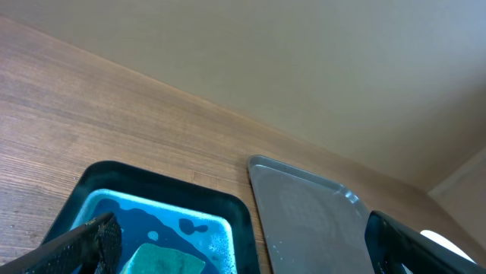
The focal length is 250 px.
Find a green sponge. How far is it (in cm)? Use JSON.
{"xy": [154, 259], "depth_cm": 21.4}
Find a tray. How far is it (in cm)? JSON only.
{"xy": [178, 215], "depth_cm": 29.9}
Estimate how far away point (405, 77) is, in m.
0.66
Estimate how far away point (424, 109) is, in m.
0.73
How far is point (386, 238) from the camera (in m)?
0.08
